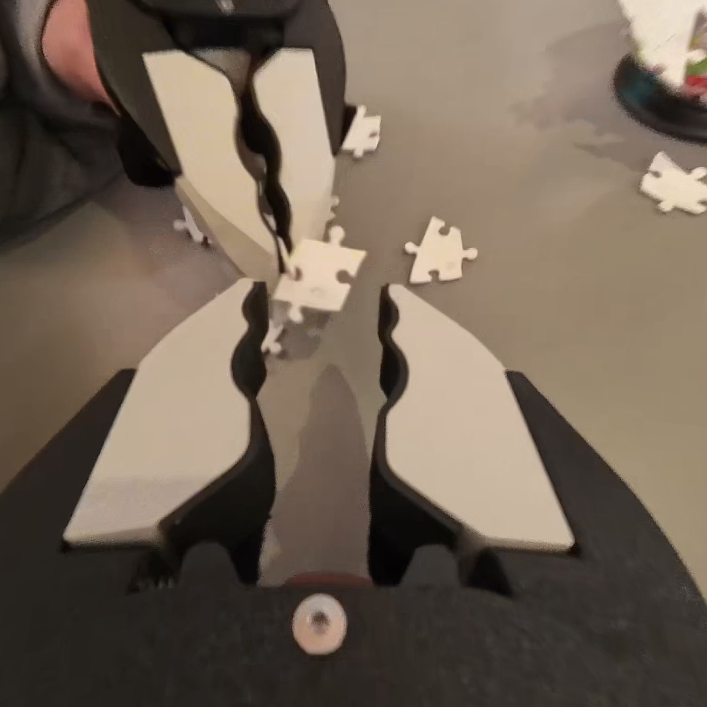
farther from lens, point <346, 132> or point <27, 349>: point <346, 132>
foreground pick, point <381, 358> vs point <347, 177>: point <381, 358>
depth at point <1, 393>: 21.1 cm
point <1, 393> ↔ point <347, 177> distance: 21.7 cm
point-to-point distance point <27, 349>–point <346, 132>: 21.7 cm
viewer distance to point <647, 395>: 19.1 cm
